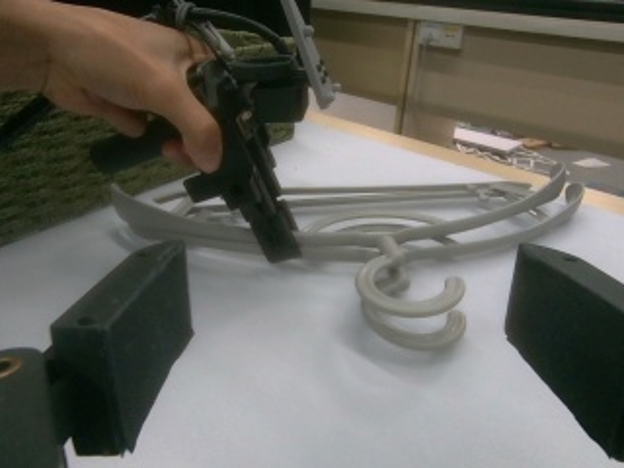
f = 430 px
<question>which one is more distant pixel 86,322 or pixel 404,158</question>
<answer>pixel 404,158</answer>
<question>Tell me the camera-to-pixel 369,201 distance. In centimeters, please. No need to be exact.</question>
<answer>40 centimetres</answer>
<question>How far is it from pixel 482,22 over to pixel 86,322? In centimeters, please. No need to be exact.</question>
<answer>155 centimetres</answer>
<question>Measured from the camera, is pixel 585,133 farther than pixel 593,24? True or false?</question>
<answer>true</answer>
